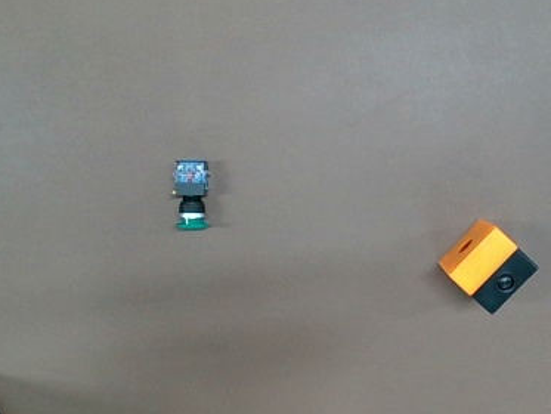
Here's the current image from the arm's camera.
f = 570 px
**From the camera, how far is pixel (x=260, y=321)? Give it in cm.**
69.3 cm

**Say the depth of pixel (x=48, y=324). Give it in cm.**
72.4 cm

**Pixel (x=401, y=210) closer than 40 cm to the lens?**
No

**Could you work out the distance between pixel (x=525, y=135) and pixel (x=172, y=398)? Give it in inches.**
20.8 in

